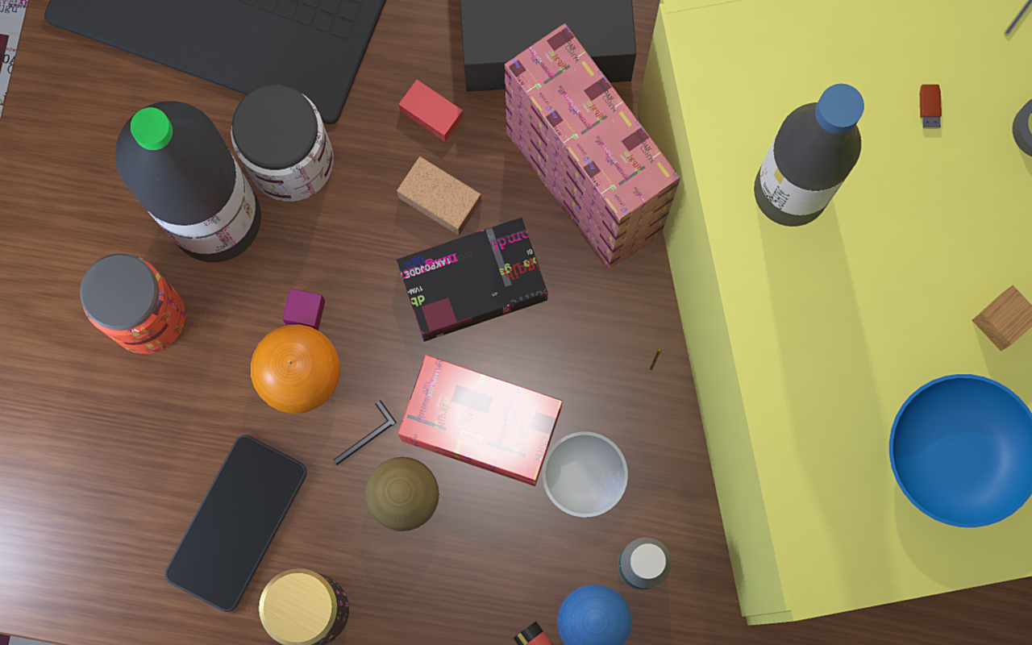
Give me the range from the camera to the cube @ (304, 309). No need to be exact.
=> about 6 ft
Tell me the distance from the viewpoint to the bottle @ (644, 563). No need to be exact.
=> about 5 ft
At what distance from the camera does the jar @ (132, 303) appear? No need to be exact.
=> about 5 ft
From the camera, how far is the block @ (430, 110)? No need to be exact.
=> about 6 ft
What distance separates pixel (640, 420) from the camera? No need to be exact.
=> about 6 ft
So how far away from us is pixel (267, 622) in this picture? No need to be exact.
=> about 5 ft
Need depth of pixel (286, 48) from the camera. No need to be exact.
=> about 6 ft
